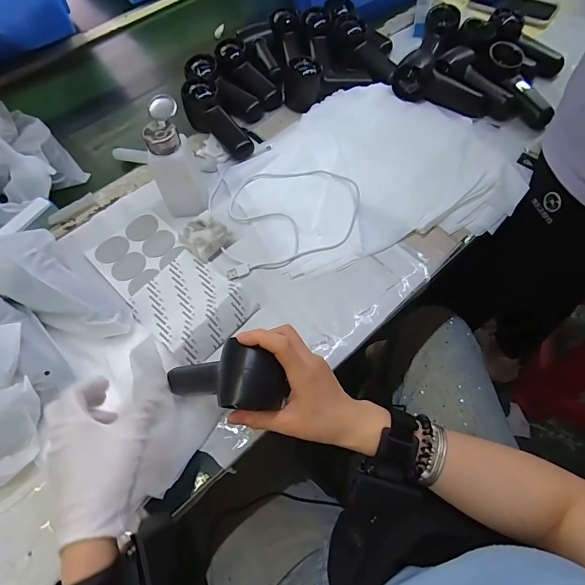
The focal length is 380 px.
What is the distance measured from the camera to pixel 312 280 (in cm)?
50.0

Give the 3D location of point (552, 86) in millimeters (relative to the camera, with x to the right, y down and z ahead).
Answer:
(478, -378, 685)

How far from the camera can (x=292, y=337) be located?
0.37 metres

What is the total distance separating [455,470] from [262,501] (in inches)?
11.29

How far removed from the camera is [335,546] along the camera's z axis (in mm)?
412

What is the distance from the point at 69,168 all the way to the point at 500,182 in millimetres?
672

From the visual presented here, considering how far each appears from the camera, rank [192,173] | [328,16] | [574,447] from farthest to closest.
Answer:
1. [574,447]
2. [328,16]
3. [192,173]

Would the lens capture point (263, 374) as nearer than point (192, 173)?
Yes

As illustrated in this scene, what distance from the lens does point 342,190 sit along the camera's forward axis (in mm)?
558

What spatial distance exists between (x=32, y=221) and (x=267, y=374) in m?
0.44

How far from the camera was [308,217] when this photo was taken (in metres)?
0.55

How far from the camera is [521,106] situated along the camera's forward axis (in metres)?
0.62

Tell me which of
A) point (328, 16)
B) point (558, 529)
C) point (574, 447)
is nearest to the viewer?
point (558, 529)

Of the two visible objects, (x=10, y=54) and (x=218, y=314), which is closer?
(x=218, y=314)

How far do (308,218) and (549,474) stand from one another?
407 mm

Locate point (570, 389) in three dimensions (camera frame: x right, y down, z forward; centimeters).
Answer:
(80.5, 28.1, 105.8)

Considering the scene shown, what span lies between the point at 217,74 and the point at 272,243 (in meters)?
0.36

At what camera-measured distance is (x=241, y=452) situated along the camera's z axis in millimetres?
411

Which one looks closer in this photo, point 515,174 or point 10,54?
point 515,174

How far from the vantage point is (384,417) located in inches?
14.11

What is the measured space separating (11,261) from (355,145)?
487 millimetres

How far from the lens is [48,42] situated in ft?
2.87

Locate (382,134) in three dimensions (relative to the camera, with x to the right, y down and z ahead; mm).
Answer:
(142, -248, 599)
